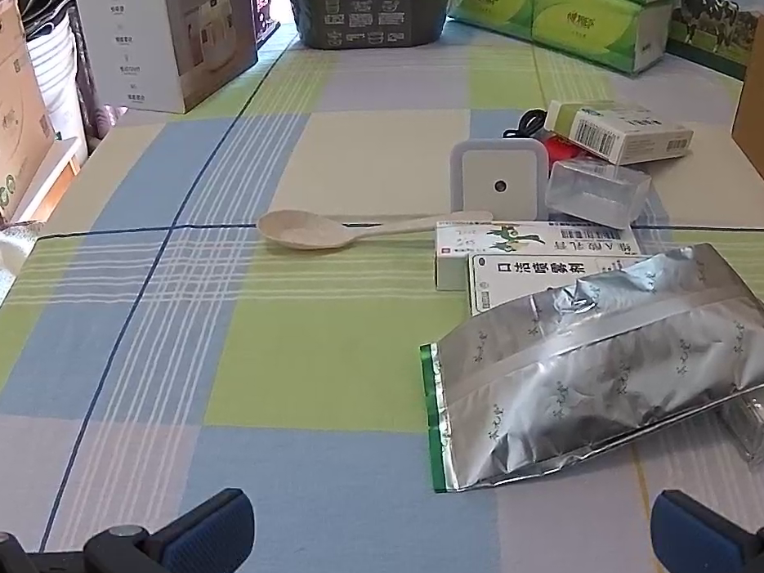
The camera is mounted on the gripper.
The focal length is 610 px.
Moving the barcode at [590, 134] the greatest distance sideways to touch a side border, which border, right or left, would it touch?
left
If the silver foil pouch were moved to exactly where the barcode is, would it look smaller in the photo?
yes
With y measured upward from the image's bottom edge, is the y of the barcode less than the y of the silver foil pouch?
no
Would lifting the silver foil pouch straight up in the picture leave it on the right side of the image?
yes
Which half of the photo would you search to find the silver foil pouch, right or left?
right
